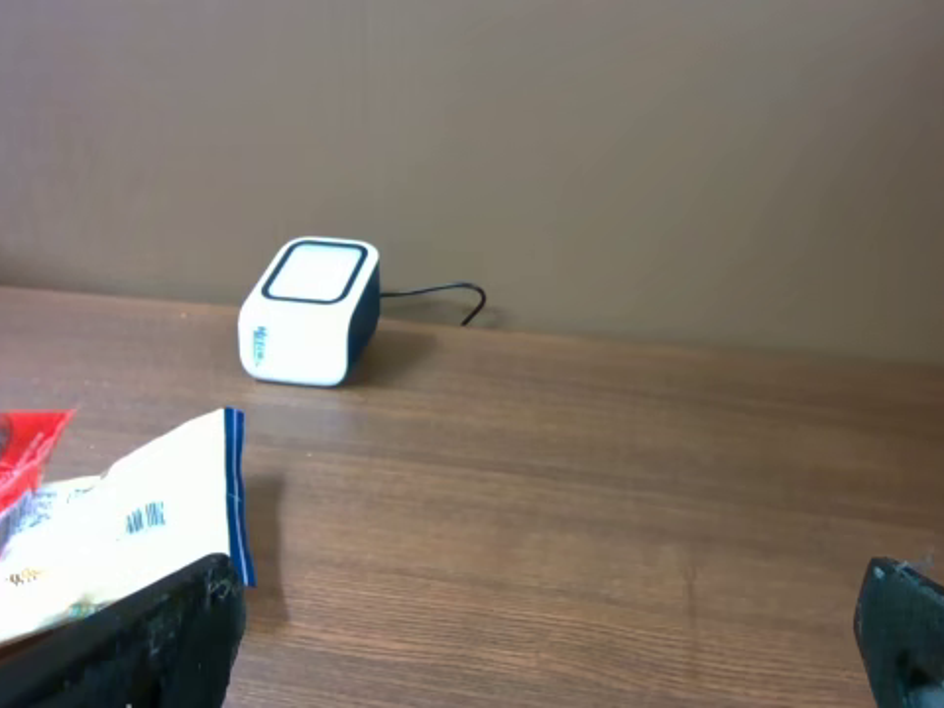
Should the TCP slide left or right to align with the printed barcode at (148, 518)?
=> Left, judging by the image.
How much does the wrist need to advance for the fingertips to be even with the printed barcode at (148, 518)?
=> 0.168 meters along the approach axis.
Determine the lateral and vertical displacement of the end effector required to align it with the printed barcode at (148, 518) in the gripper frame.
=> You'd move 0.193 meters to the left and 0.126 meters down.
